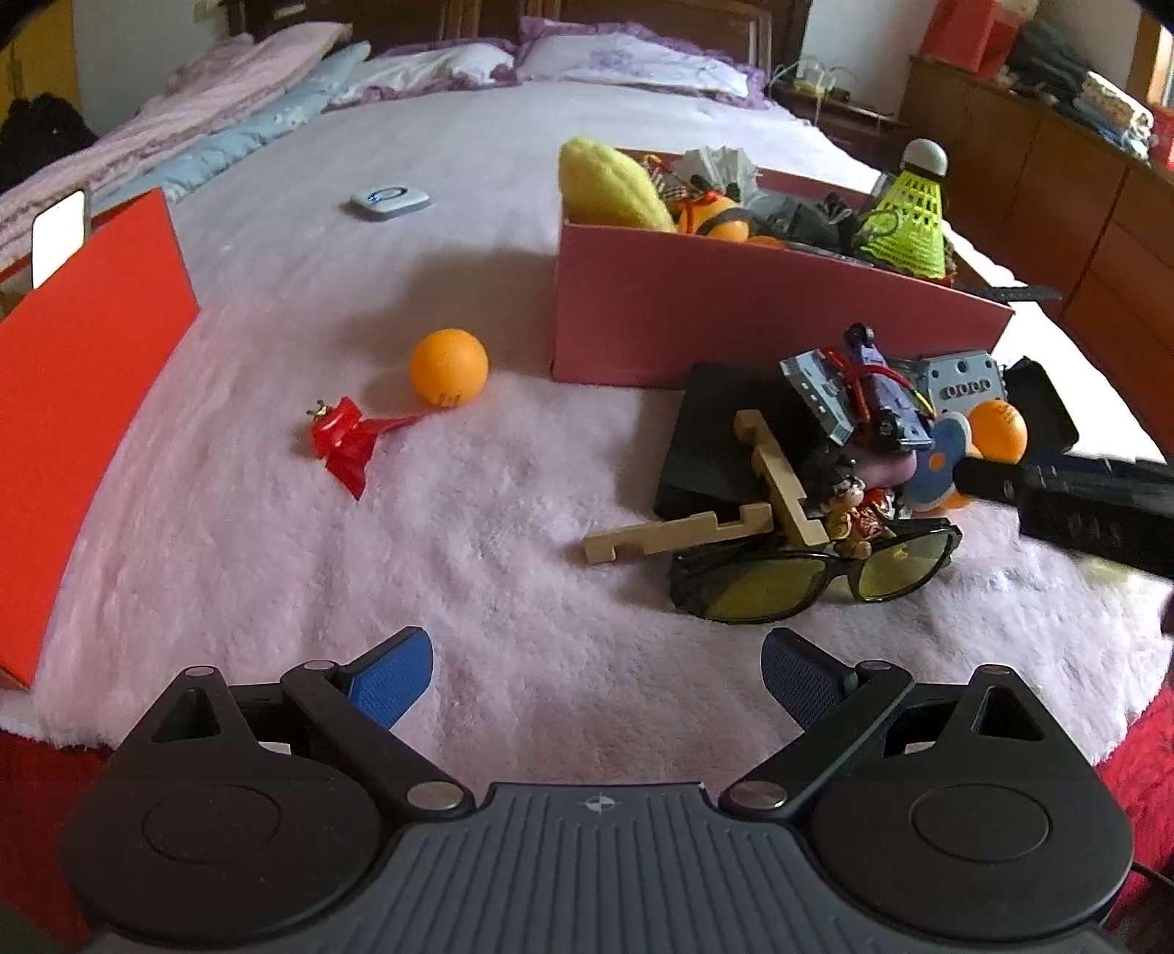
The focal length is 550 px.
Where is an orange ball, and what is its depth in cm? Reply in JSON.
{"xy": [450, 362], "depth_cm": 25.3}
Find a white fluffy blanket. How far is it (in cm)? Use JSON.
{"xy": [221, 548], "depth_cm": 20.6}
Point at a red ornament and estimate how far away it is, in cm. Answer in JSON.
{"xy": [344, 439], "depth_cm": 24.4}
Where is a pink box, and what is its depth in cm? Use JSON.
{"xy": [646, 306], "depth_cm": 25.8}
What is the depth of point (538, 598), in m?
0.21
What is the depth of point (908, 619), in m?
0.21
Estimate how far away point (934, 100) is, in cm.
129.0
